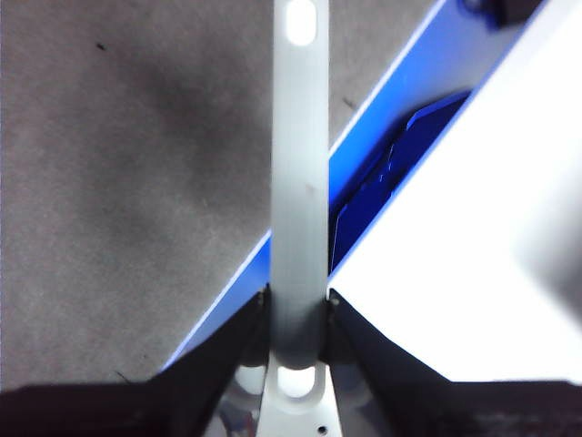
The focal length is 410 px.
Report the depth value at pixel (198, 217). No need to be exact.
10 inches
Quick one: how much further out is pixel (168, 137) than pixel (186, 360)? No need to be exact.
7 inches
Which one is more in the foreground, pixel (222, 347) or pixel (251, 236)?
Pixel (222, 347)
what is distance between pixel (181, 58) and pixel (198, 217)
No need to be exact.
4 inches
